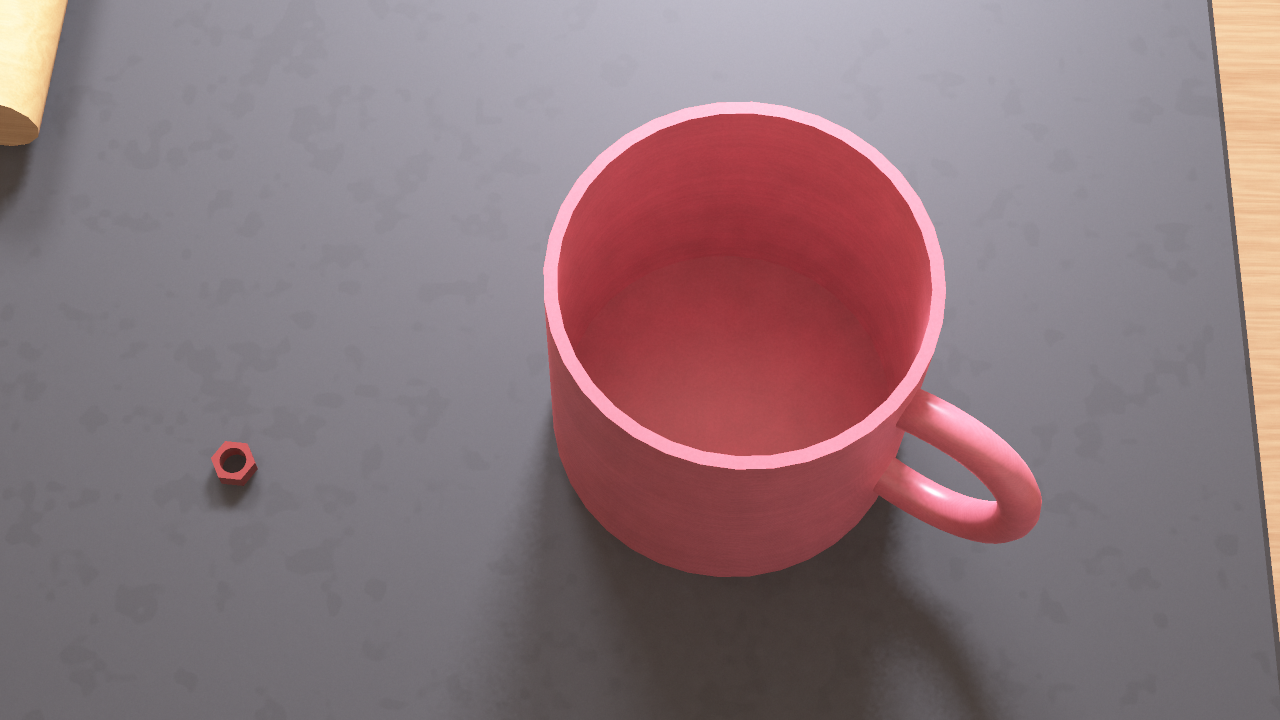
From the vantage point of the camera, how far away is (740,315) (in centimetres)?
55.2

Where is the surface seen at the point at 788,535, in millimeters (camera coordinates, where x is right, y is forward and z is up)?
(35, 504, -41)

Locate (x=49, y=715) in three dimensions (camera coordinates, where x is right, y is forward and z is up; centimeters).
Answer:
(-14.1, 51.6, -8.5)

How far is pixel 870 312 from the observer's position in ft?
1.77

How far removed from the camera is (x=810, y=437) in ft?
1.77

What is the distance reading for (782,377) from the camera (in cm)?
54.6

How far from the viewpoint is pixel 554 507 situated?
1.760ft

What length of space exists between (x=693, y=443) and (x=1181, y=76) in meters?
0.17

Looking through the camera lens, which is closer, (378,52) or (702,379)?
(702,379)

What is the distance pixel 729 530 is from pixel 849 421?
0.06 meters

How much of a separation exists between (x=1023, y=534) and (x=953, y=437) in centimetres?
3.7

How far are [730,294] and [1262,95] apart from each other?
0.93 m

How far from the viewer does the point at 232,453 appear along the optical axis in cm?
53.9

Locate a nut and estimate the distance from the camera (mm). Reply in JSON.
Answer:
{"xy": [228, 452], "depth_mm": 538}

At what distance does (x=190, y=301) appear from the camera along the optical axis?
55.6 centimetres

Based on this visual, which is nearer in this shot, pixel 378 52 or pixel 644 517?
pixel 644 517

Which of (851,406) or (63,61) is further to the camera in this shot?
(63,61)

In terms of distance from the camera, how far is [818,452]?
45.7cm
